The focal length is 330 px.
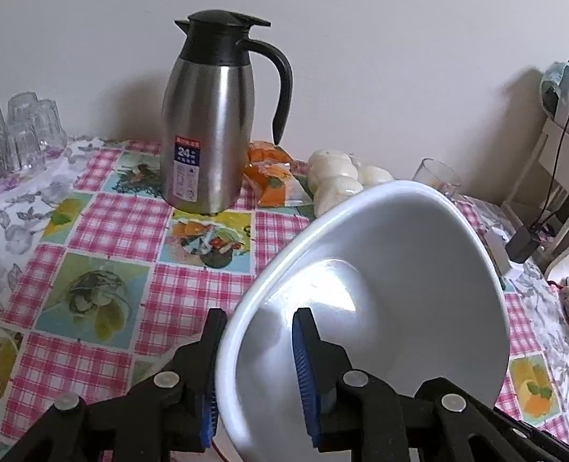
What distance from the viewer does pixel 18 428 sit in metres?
0.184

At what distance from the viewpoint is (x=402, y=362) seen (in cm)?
14.3

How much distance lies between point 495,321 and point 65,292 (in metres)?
0.391

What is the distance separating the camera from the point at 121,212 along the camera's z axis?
42.3cm

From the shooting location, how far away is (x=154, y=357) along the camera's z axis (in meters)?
0.290

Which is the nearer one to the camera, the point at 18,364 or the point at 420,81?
the point at 18,364

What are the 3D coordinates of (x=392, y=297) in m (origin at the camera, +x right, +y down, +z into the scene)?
(0.051, 0.031, 0.145)

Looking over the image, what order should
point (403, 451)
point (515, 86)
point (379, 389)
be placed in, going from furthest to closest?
point (515, 86)
point (379, 389)
point (403, 451)

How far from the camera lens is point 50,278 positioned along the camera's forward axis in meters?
0.314

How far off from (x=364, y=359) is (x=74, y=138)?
0.643 metres

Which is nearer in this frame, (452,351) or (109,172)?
(452,351)

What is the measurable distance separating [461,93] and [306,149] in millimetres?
363

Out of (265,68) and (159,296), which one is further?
(265,68)

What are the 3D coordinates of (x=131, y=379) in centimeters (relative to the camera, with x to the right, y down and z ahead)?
(-14.4, 14.3, 26.6)

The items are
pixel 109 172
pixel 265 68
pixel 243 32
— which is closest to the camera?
pixel 243 32

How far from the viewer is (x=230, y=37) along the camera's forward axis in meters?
0.330

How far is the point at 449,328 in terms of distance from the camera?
0.128 metres

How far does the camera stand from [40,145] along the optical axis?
0.414m

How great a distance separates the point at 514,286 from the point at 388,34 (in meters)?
0.522

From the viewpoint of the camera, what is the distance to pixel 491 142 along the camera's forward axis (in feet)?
2.162

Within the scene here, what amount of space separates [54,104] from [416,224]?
60.1 cm

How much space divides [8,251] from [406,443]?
0.469 meters

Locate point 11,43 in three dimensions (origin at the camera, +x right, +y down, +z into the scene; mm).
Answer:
(-524, -376, 392)
